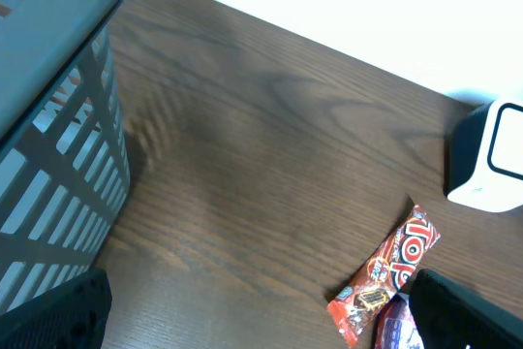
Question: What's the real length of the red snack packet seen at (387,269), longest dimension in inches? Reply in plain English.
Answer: The longest side of the red snack packet seen at (387,269) is approximately 6.3 inches.

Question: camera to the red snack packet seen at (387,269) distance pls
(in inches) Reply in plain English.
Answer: From where the picture was taken, the red snack packet seen at (387,269) is about 13.7 inches away.

